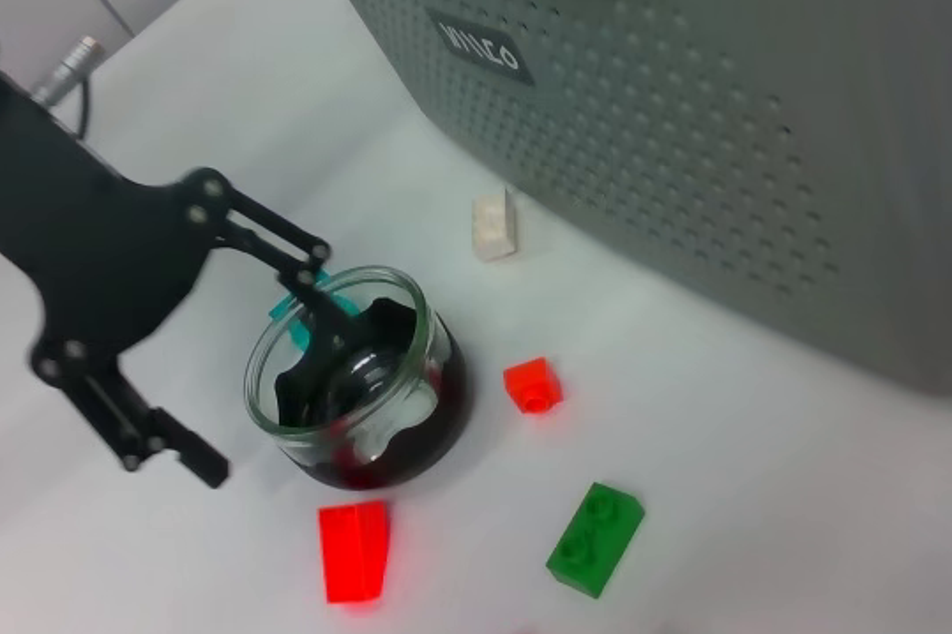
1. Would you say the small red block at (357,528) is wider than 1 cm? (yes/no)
Yes.
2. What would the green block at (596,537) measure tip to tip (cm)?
3.3
